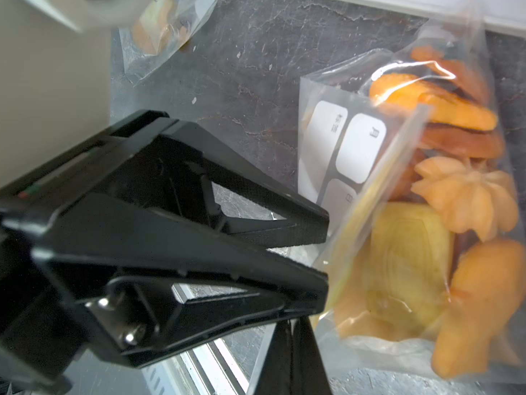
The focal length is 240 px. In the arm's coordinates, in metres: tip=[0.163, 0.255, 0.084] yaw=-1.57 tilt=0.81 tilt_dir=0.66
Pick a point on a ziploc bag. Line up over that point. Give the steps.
Ziploc bag: pixel (433, 310)
Going straight down, the gripper lands at: (338, 309)
Gap right in the picture ~ 0.046 m
Gap up in the picture ~ 0.007 m
Picture right, in the arm's axes = (cos(yaw), sin(yaw)) = (cos(-1.57), sin(-1.57)) = (0.001, -1.000)
Picture up, in the arm's axes = (-sin(yaw), cos(yaw)) = (1.000, 0.001)
Move = gap right * picture right + gap up * picture up = 0.046 * (0.001, -1.000) + 0.007 * (1.000, 0.001) = (0.007, -0.046) m
New position = tip + move = (0.163, 0.255) + (0.007, -0.046) = (0.170, 0.209) m
Length of the move = sqrt(0.007**2 + (-0.046)**2) = 0.047 m
Lined up already (within 0.02 m)? 0.047 >= 0.02, so no
